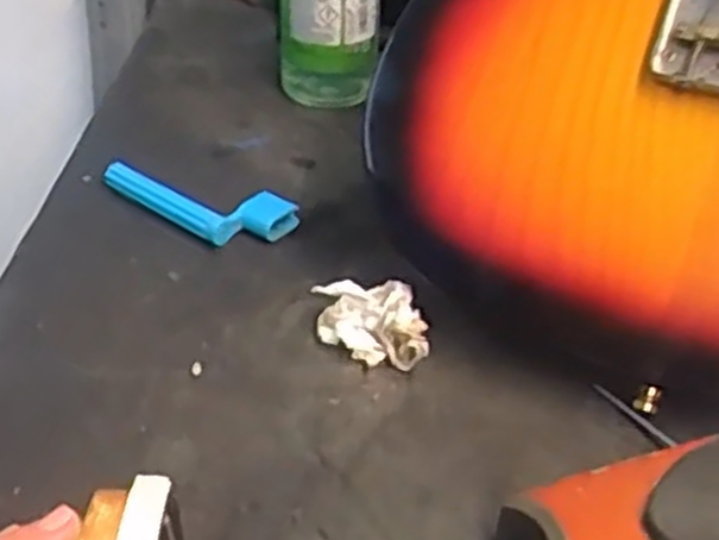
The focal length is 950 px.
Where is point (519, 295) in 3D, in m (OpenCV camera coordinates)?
(0.073, 0.012, 0.433)

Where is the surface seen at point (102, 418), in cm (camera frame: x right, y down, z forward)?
(-10.8, 6.2, 39.9)

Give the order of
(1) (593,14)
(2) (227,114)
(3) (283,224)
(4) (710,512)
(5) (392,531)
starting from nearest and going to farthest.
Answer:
(4) (710,512)
(5) (392,531)
(1) (593,14)
(3) (283,224)
(2) (227,114)

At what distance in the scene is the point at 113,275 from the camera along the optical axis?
486 mm

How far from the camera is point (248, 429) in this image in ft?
1.312

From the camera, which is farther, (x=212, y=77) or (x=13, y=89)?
(x=13, y=89)

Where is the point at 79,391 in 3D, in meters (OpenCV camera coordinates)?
(-0.122, 0.053, 0.412)

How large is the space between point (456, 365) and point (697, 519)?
5.95 inches

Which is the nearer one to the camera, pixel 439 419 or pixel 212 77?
pixel 439 419

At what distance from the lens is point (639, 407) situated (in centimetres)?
40.1

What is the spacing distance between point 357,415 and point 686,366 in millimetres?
142

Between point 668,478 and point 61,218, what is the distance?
0.357 m

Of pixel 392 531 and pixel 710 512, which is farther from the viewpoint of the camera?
pixel 392 531

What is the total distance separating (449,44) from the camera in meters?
0.454

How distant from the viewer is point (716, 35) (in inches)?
15.58

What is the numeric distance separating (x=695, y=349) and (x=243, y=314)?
207 millimetres

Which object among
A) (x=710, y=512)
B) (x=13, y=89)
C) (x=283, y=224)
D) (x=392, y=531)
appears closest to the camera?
(x=710, y=512)

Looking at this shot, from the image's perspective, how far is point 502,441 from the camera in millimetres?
395

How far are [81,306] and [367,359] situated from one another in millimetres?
146

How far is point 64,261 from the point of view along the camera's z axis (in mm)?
497

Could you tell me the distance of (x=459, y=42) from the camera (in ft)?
1.480

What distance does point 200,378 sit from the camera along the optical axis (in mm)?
420

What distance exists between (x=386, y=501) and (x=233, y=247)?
179 millimetres
